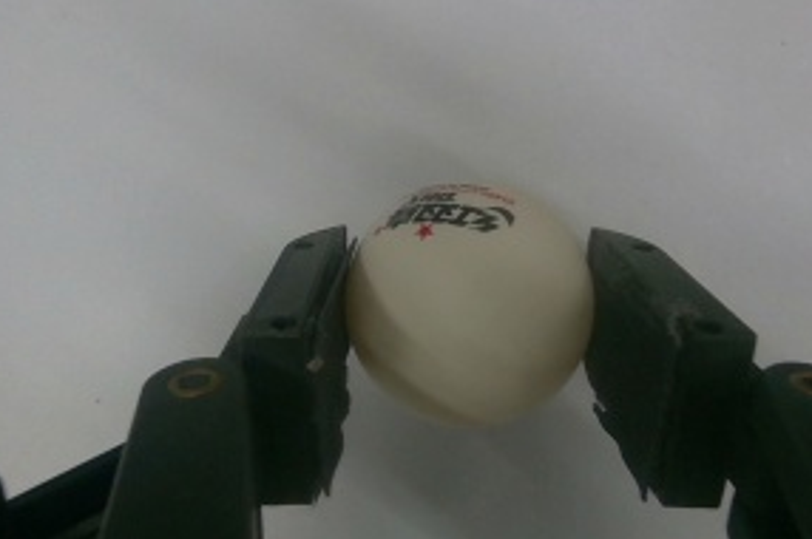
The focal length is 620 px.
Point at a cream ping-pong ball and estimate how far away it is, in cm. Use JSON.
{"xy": [469, 290], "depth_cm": 7.5}
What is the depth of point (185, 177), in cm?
14.9
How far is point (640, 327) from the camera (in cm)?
7.8
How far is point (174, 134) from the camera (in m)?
0.15
